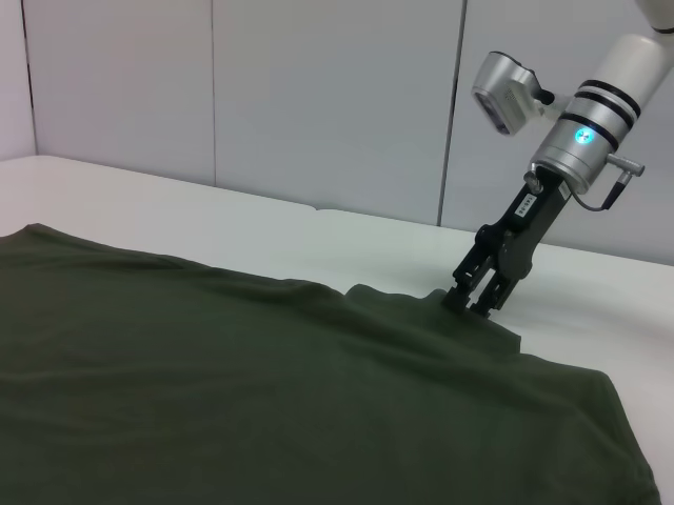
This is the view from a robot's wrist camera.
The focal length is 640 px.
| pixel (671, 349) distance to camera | 585 mm |
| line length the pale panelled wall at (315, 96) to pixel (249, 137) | 134 mm |
